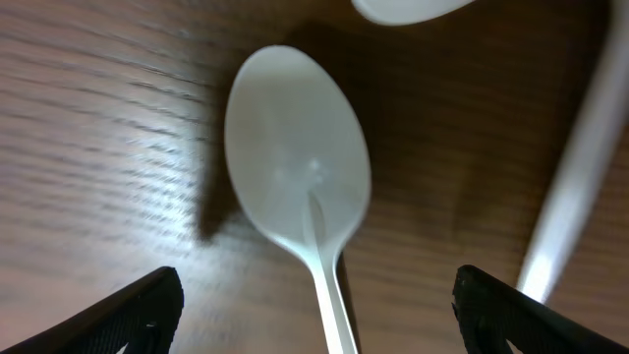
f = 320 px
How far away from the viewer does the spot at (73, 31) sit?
about 0.08 meters
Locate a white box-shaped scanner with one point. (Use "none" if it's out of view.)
none
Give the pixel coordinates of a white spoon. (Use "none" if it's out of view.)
(298, 156)
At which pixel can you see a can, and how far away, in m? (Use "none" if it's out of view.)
none
